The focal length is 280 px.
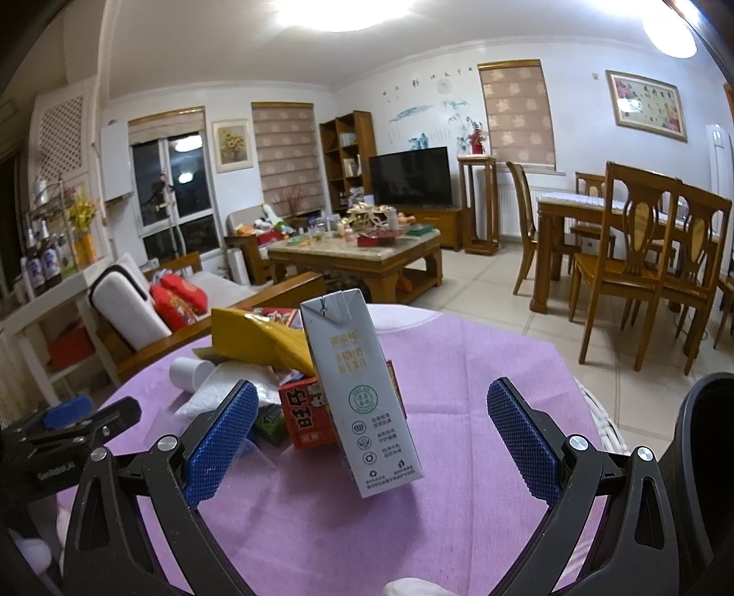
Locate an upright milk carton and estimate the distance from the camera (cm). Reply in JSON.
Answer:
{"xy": [363, 394], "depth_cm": 14.3}

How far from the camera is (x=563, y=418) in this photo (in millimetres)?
173

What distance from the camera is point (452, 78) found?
8.622 feet

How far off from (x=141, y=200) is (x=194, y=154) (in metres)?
0.89

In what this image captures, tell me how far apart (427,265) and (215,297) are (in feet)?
5.33

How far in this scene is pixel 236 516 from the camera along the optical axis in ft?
0.47

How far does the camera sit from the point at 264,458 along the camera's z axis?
0.631ft

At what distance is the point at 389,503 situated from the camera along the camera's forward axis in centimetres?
15.0

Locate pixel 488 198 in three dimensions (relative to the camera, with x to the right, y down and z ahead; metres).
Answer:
(1.331, -1.219, 2.799)

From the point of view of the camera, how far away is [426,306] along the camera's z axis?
6.535 ft

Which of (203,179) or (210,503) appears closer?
(210,503)

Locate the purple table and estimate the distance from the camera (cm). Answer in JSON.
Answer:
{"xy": [482, 367], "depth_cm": 25.4}

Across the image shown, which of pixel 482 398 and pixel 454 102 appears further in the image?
pixel 454 102

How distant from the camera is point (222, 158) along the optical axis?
2.96 m

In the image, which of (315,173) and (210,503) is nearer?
(210,503)

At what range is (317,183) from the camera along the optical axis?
13.563 ft

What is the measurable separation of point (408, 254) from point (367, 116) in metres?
3.03

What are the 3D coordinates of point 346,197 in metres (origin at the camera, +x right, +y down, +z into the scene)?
(-0.355, -1.726, 4.203)

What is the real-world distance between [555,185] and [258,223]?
3.54 meters
